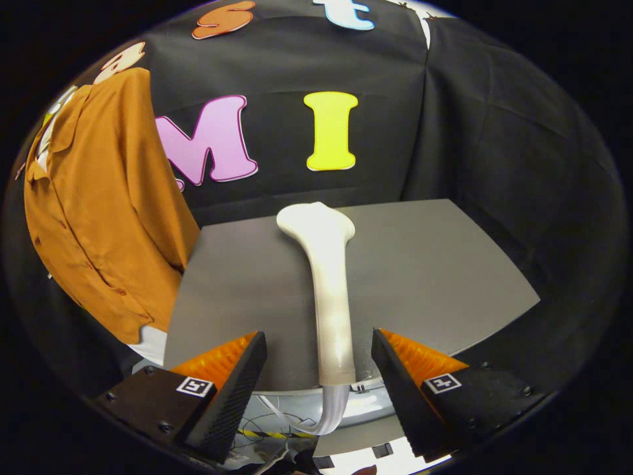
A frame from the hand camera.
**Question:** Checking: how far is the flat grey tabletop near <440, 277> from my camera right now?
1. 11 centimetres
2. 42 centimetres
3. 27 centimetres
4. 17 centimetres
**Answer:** 3

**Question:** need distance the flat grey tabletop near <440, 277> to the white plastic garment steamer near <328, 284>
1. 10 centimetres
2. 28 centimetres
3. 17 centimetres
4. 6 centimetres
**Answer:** 3

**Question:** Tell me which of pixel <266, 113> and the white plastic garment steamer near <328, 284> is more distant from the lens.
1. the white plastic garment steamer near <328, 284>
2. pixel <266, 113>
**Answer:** 2

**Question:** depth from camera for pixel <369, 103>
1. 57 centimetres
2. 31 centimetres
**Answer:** 1

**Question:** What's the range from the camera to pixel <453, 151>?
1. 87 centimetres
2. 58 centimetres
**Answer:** 2

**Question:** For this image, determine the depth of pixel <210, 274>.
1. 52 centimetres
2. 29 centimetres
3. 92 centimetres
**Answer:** 2

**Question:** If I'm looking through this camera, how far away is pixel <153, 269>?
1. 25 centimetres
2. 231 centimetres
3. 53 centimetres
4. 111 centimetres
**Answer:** 1

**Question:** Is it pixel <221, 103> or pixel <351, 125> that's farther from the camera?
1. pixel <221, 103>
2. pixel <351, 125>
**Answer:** 2

